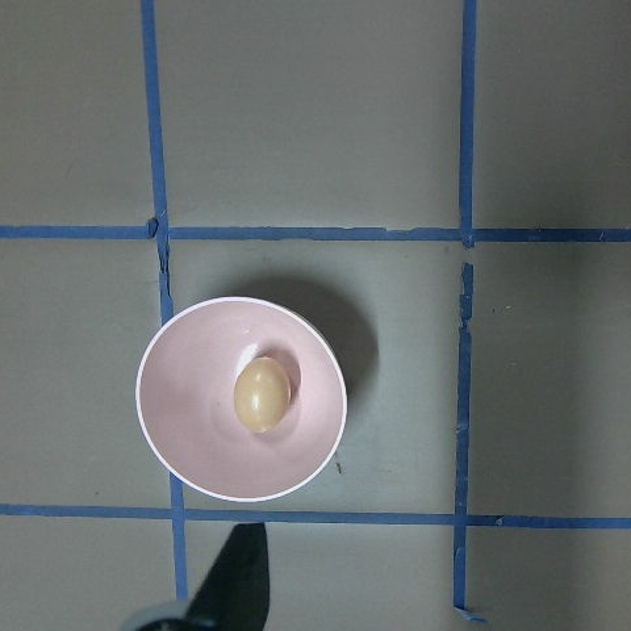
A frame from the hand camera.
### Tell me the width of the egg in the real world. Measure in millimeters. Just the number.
42

